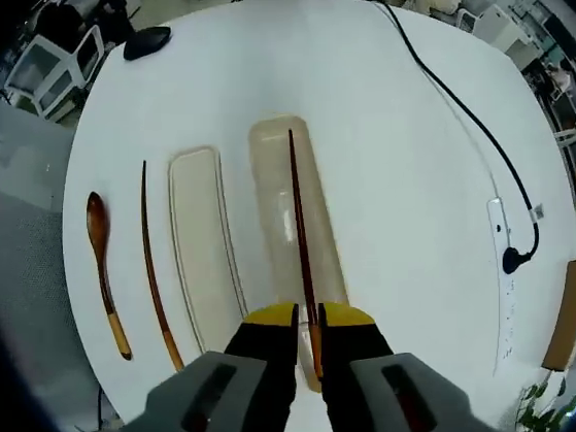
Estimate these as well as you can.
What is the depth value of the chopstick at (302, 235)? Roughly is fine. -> The camera is 0.18m from the chopstick at (302, 235).
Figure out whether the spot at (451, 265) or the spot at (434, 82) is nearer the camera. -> It looks like the spot at (451, 265) is nearer.
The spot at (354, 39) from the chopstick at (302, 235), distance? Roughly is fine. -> Close to 0.29m.
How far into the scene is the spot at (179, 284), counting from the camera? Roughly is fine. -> It's about 0.18m away.
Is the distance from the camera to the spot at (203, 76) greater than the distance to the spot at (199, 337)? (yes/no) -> yes
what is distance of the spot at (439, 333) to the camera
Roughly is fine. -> It's 0.17m away.
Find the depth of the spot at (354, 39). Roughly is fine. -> It's roughly 0.23m from the lens.
